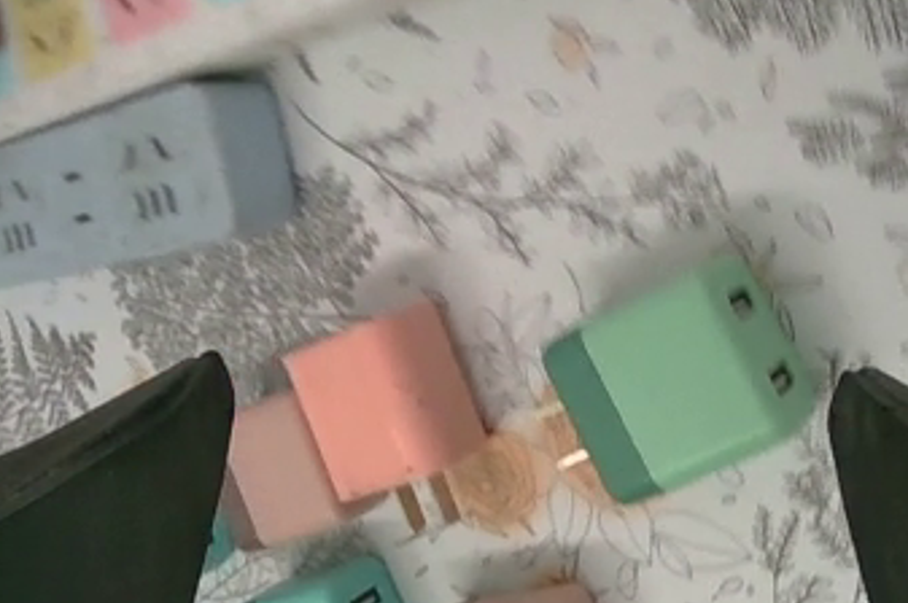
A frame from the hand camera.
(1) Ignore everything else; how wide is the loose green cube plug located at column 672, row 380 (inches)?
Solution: 2 inches
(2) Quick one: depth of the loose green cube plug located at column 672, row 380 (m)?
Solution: 0.22 metres
